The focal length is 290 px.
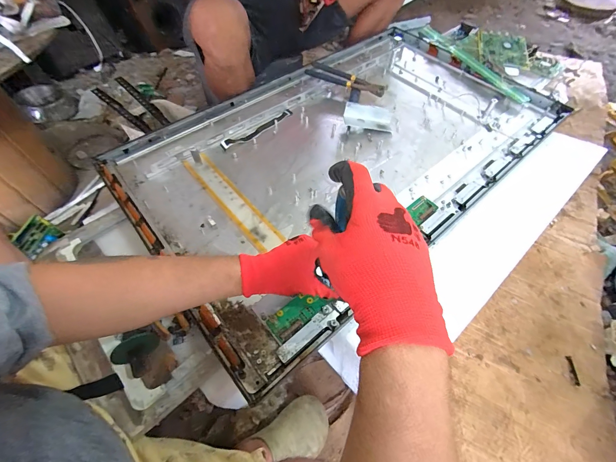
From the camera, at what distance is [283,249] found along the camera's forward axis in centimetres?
39.7

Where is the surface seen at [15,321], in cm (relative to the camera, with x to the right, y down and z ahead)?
(-26.5, 8.2, 26.2)

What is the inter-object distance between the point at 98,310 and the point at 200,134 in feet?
1.682

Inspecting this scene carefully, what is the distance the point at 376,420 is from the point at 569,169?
85.3cm

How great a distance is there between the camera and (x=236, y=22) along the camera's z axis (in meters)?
0.598

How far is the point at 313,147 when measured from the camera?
2.285 feet

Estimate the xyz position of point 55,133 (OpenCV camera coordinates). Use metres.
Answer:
(-0.998, -0.384, 1.144)

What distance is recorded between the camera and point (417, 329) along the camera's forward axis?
177 mm

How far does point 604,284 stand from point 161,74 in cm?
189.8

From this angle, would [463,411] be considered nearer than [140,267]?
No

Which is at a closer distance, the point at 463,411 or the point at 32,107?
the point at 463,411

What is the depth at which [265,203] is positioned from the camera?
590mm

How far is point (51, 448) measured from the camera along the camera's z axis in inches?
10.41

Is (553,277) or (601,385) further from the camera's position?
(553,277)

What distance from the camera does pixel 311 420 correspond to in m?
0.584

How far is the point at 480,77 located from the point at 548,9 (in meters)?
1.593

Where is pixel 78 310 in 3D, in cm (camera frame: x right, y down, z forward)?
(-23.8, 8.3, 30.0)

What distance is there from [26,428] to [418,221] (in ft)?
1.954

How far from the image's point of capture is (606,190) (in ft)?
3.512

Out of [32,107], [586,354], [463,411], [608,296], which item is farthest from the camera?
[32,107]

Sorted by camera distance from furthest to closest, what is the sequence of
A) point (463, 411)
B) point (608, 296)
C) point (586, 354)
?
point (608, 296)
point (586, 354)
point (463, 411)

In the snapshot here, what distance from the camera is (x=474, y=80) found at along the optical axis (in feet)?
2.782

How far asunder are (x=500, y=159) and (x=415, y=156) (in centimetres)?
18.9
